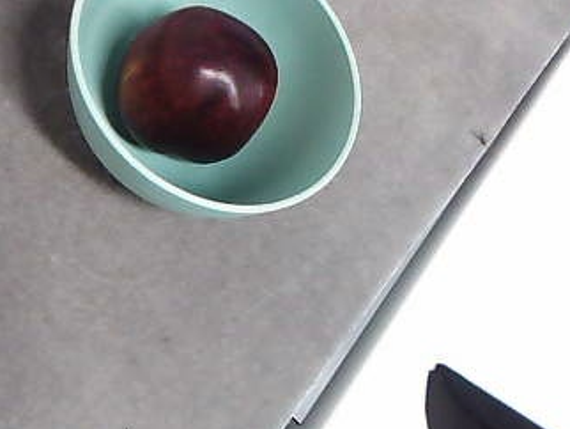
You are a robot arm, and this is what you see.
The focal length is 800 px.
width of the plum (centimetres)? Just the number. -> 5.9
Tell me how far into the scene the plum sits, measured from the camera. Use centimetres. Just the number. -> 29.5
